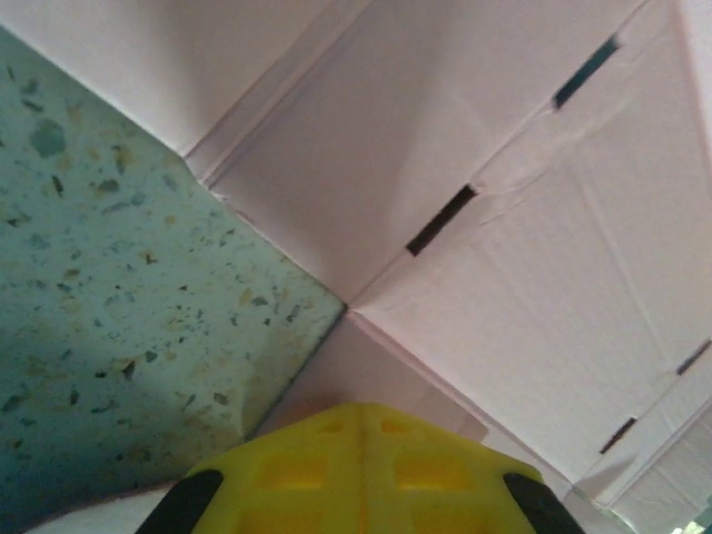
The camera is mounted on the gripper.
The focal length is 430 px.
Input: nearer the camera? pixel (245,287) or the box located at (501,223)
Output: Pixel (245,287).
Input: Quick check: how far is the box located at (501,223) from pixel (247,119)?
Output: Approx. 69 mm.
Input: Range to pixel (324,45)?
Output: Approx. 80 mm.
